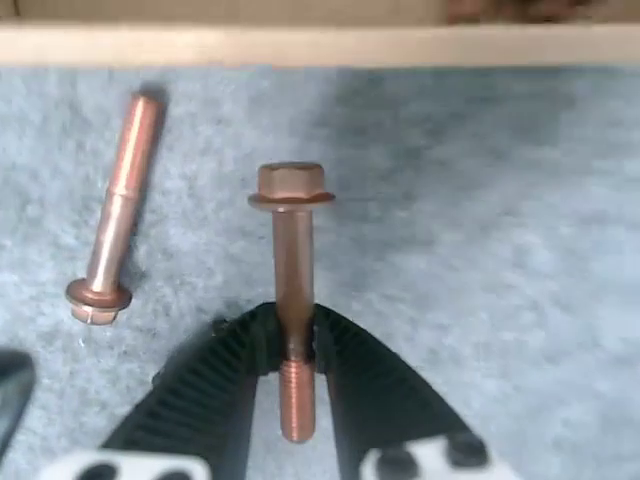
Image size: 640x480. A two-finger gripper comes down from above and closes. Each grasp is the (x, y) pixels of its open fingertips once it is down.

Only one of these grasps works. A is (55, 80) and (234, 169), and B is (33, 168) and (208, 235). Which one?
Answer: B

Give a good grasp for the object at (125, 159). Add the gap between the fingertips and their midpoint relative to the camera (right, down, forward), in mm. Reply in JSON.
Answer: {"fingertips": [[58, 196], [179, 229]], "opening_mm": 39, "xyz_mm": [-66, -9, 152]}

